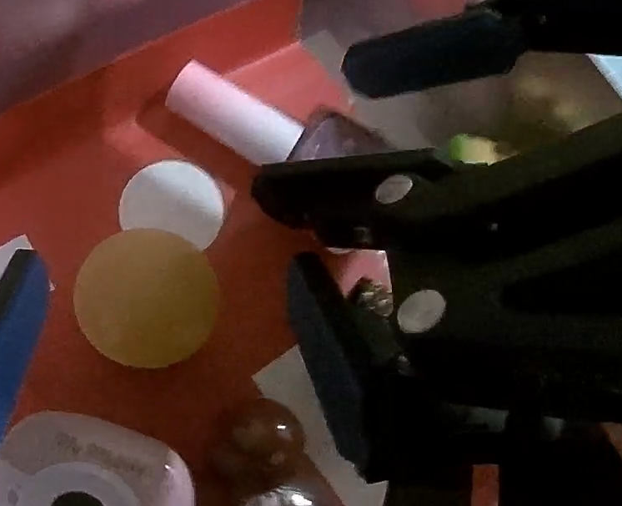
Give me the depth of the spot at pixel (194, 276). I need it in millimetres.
135 millimetres.
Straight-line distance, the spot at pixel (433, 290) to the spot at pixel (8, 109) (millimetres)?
120 millimetres.
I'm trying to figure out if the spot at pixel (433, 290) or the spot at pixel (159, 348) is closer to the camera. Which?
The spot at pixel (433, 290).
